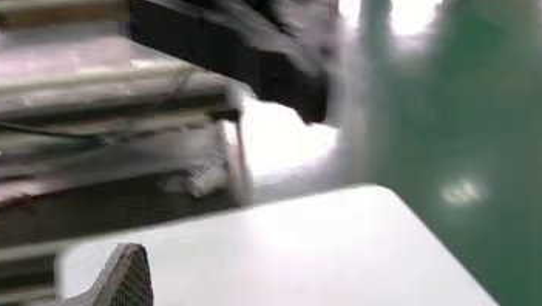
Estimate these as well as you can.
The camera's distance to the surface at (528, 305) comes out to 1.81 m.
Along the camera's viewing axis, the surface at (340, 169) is 2.52 m out.
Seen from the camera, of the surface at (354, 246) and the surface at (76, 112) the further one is the surface at (76, 112).
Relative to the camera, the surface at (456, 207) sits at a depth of 2.26 m.
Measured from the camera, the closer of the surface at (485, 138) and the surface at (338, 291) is the surface at (338, 291).
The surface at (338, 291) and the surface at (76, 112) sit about 0.73 m from each other.
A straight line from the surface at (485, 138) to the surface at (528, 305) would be 1.00 m long.
